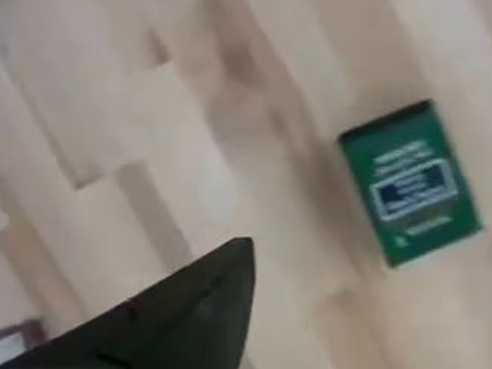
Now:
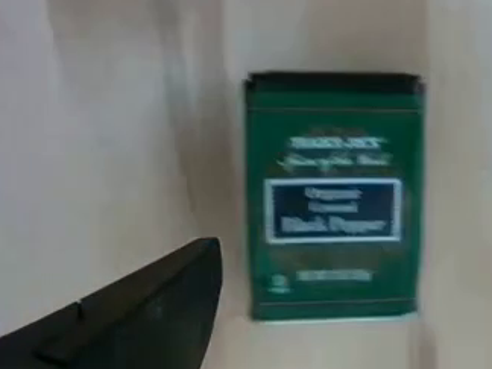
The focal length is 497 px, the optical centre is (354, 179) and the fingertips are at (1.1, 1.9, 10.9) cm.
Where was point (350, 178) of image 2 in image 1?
[415, 168]
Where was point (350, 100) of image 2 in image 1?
[398, 127]
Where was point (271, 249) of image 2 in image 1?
[386, 223]
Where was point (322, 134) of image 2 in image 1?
[390, 150]
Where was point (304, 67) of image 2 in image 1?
[365, 120]
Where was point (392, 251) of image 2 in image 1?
[456, 199]
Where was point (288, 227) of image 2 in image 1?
[392, 207]
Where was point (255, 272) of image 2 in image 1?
[383, 239]
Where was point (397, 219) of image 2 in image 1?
[449, 181]
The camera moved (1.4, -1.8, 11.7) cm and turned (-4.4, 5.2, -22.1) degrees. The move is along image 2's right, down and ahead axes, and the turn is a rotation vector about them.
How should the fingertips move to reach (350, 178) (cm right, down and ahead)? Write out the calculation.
Same point in image 1: (415, 168)
Lens distortion: small
With the camera's turn undone = (415, 168) rotated by (4.4, -5.2, 22.1) degrees = (378, 146)
Disparity in y = 146 − 178 = -32 px
Pixels from centre = 146 − 179 = -33 px
Depth = (focal length × move down − pixels from centre × move ahead) ÷ disparity = (497 × (-1.8) − (-33) × 11.7) ÷ (-32) = (-894.6 − (-386.1)) ÷ (-32) = -508.5 ÷ (-32) = 15.9 cm
Right of the camera = (x − centre x) × depth ÷ focal length = (350 − 354) × 15.9 ÷ 497 = -0.1 cm
Down from the camera = (y − centre y) × depth ÷ focal length = (178 − 179) × 15.9 ÷ 497 = 0.0 cm
Offset = (right, down, depth) − fingertips = (-0.1, 0.0, 15.9) − (1.1, 1.9, 10.9) = (-1.2, -1.9, 5.0) cm
Between the fingers? no
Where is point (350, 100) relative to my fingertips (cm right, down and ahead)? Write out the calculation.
Same point in image 1: (398, 127)
Lens distortion: small
With the camera's turn undone = (398, 127) rotated by (4.4, -5.2, 22.1) degrees = (378, 101)
Disparity in x = 378 − 350 = 28 px
Pixels from centre = 378 − 354 = 24 px
Depth = (focal length × move right − pixels from centre × move ahead) ÷ disparity = (497 × 1.4 − 24 × 11.7) ÷ 28 = (695.8 − 280.8) ÷ 28 = 415 ÷ 28 = 14.8 cm
Right of the camera = (x − centre x) × depth ÷ focal length = (350 − 354) × 14.8 ÷ 497 = -0.1 cm
Down from the camera = (y − centre y) × depth ÷ focal length = (100 − 179) × 14.8 ÷ 497 = -2.4 cm
Offset = (right, down, depth) − fingertips = (-0.1, -2.4, 14.8) − (1.1, 1.9, 10.9) = (-1.2, -4.3, 3.9) cm
Between the fingers? no
